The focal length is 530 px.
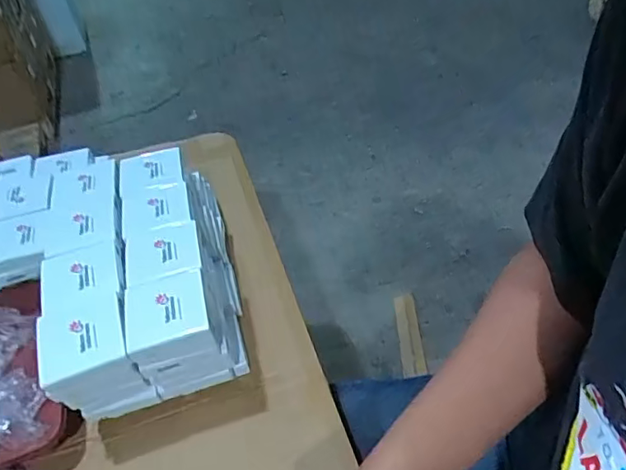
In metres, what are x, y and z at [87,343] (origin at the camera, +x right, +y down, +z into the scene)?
(-0.225, 0.109, 0.551)

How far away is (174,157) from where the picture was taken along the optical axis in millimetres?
741

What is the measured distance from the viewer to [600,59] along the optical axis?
0.891 feet

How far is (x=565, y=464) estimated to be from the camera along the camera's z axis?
35.2cm

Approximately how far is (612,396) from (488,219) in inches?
71.47

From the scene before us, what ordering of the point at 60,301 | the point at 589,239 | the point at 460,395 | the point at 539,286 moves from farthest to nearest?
the point at 60,301
the point at 539,286
the point at 460,395
the point at 589,239

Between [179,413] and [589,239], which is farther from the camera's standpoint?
[179,413]

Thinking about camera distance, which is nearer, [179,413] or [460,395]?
[460,395]

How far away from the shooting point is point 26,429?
24.94 inches

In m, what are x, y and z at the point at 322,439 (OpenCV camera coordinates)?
(0.011, 0.228, 0.593)

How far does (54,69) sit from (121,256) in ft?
4.77

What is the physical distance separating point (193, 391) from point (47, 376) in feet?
0.54

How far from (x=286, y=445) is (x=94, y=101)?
1697mm

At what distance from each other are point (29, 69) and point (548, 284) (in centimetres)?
181.9

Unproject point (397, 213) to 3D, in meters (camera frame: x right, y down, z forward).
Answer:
(0.293, -0.072, 1.819)

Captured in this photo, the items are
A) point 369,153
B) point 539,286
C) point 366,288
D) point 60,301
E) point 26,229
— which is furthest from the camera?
point 369,153

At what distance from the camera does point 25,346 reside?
70.9cm

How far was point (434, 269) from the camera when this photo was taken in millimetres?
1750

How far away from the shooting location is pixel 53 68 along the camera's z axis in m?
1.84

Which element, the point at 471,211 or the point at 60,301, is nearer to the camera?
the point at 60,301

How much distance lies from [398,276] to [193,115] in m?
1.25

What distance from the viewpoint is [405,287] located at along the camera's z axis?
5.605 feet

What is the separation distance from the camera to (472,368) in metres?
0.39
